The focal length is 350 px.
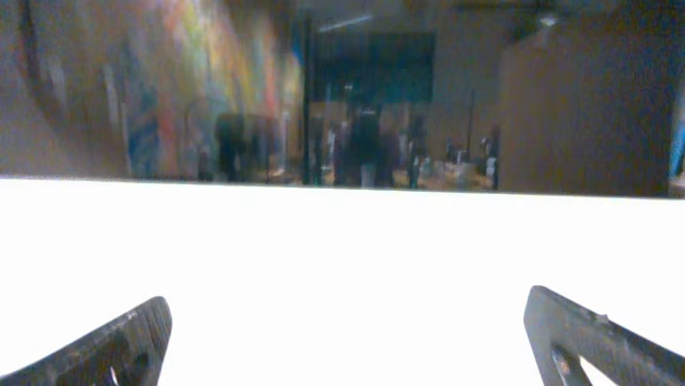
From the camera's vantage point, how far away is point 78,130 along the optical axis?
33.26 inches

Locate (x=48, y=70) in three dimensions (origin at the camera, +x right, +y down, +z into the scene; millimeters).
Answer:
(-698, -291, 825)

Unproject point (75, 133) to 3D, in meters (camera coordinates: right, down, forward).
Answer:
(-0.649, -0.143, 0.845)

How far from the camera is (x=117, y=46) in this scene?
2.742ft

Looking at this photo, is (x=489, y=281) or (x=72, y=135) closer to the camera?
(x=489, y=281)

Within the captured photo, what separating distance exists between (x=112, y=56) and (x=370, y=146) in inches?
26.21

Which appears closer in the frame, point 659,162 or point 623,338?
point 623,338

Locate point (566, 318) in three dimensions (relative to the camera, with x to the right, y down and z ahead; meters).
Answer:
(0.050, 0.028, 0.076)

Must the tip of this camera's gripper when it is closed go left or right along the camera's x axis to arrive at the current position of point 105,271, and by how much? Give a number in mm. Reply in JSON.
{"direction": "left", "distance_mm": 378}

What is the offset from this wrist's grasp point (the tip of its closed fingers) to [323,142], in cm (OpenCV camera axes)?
(-3.7, -15.3, 73.4)

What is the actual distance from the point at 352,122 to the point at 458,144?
0.810 feet

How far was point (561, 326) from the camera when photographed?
7.9 cm

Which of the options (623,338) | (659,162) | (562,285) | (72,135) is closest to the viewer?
(623,338)

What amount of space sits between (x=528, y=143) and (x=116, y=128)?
97.2 centimetres

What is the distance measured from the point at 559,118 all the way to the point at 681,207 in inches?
10.58

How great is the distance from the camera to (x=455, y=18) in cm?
74.5

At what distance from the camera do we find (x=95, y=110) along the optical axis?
0.847 meters

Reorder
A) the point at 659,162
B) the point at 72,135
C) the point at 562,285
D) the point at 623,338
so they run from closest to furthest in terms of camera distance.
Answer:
the point at 623,338 → the point at 562,285 → the point at 659,162 → the point at 72,135

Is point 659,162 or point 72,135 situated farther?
point 72,135

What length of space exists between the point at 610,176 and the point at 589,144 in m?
0.083

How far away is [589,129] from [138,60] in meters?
1.049

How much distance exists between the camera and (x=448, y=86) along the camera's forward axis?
77.4 cm

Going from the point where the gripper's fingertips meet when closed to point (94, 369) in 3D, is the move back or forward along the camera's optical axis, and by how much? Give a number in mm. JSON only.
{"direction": "back", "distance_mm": 31}

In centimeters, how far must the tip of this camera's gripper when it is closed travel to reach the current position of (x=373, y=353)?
40.5

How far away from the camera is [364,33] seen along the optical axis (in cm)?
78.1

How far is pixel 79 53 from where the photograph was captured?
830mm

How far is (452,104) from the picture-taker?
0.779 meters
